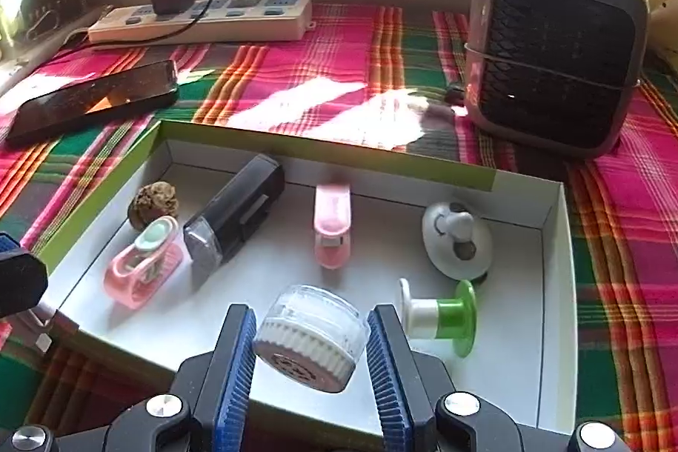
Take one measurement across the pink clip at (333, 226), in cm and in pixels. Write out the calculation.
Real size ≈ 4.3 cm
Edge pixels: (333, 184), (333, 268)
Size in pixels = 268 − 184 = 84 px
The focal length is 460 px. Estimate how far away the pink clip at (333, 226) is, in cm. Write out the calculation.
Distance from the camera = focal length × real size ÷ size in pixels = 460 × 4.3 ÷ 84 = 23.5 cm
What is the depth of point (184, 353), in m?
0.192
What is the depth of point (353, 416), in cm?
16.8
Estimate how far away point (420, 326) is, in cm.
16.9
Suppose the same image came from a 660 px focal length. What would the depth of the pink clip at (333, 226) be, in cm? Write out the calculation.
Distance from the camera = focal length × real size ÷ size in pixels = 660 × 4.3 ÷ 84 = 33.8 cm
